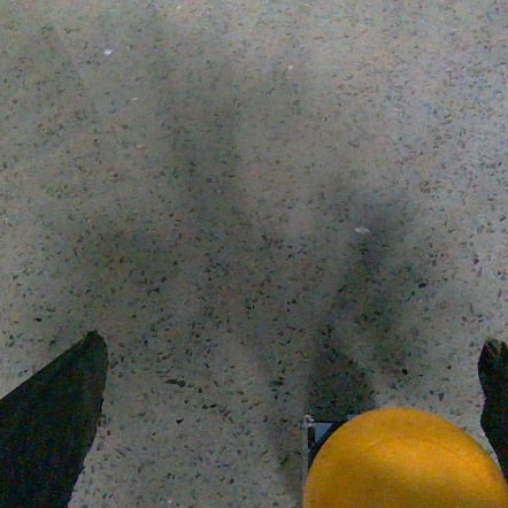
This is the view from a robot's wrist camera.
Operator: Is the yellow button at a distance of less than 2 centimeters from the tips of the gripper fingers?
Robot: No
